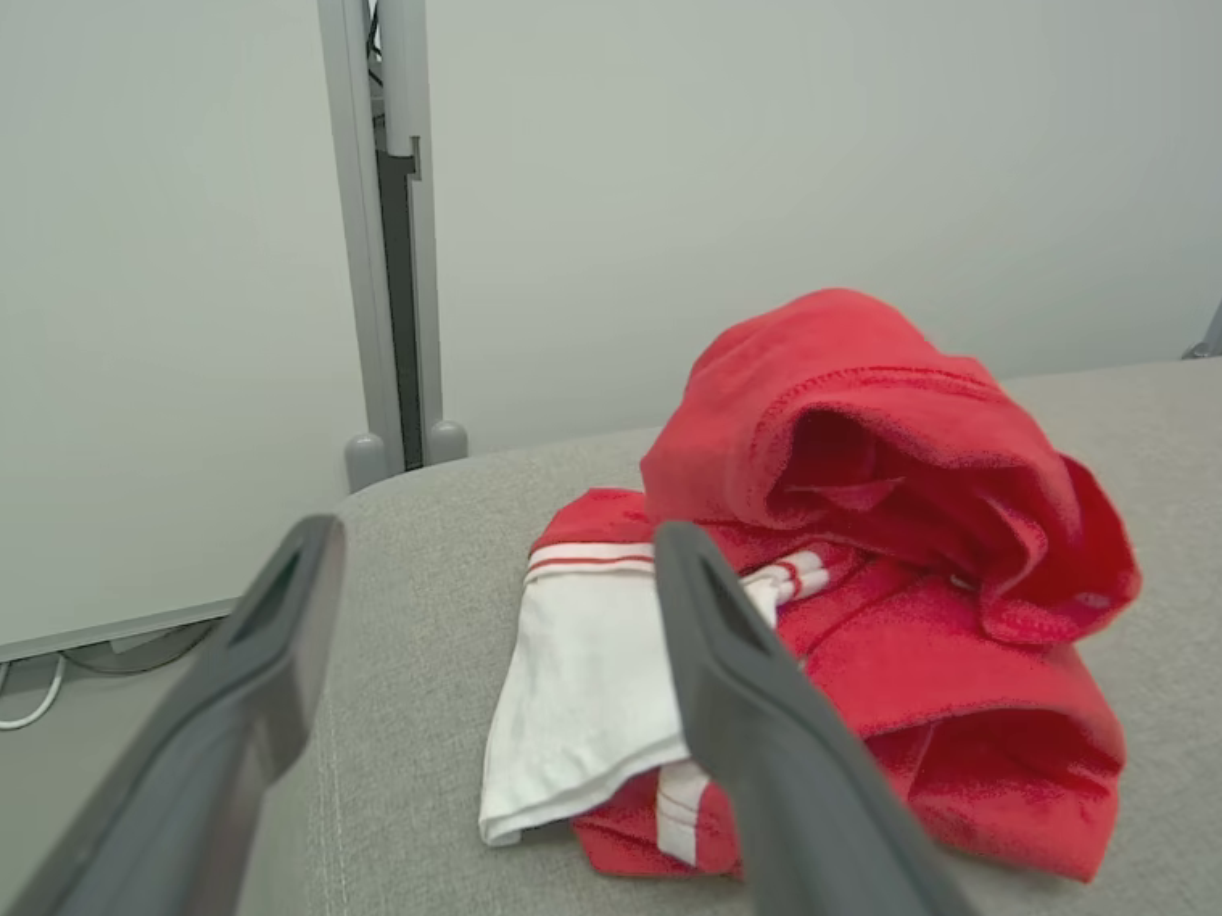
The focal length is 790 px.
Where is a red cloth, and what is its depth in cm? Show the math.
Location: (844, 441)
Edges: (685, 391), (1119, 726)
Size in pixels = sqrt((1119 - 685)**2 + (726 - 391)**2) = 548 px
Actual size ~ 15.8 cm
Distance = focal length * actual size / size in pixels = 790 * 15.8 / 548 = 22.8 cm
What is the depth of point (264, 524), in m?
0.767
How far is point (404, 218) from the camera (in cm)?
65.7
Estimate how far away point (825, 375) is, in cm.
20.7
